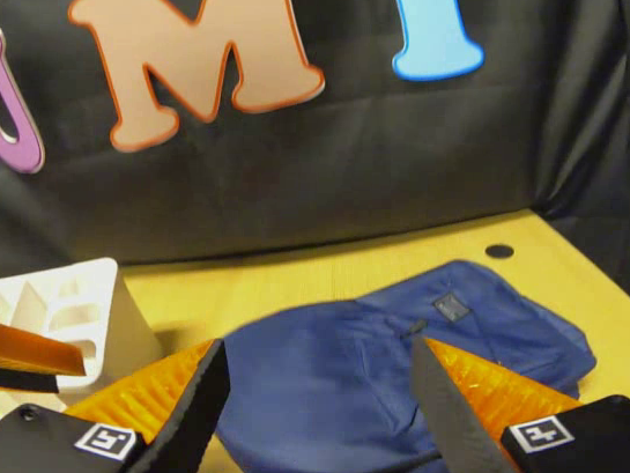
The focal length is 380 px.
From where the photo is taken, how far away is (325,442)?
27.6 centimetres

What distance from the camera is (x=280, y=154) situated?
592 mm

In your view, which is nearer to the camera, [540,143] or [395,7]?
[395,7]

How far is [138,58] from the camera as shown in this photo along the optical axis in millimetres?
446

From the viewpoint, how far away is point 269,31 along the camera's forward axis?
0.462 meters

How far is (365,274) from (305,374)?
30.5 centimetres

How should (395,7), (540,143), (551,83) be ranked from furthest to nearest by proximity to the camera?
(540,143) → (551,83) → (395,7)

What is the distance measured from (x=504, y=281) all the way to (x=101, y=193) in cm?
66.0

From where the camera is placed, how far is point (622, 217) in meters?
0.692

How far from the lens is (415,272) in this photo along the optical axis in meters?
0.607

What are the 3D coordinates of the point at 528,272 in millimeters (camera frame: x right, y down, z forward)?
(348, 76, 534)

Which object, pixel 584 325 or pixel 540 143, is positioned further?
pixel 540 143

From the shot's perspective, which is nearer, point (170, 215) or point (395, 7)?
point (395, 7)

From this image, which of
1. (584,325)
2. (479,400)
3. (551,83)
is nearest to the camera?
(479,400)

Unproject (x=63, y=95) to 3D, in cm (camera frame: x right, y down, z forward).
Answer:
(-41.9, -24.7, 46.3)

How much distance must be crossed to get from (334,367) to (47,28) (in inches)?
27.06

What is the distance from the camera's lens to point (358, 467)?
0.820 ft

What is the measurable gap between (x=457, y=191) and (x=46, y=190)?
2.585ft

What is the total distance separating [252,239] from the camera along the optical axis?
0.689 m

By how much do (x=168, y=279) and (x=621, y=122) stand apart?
41.73 inches

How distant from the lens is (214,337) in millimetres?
528

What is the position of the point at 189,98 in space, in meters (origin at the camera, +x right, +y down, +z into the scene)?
(-0.194, -0.233, 0.504)

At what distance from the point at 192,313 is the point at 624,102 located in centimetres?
101.5
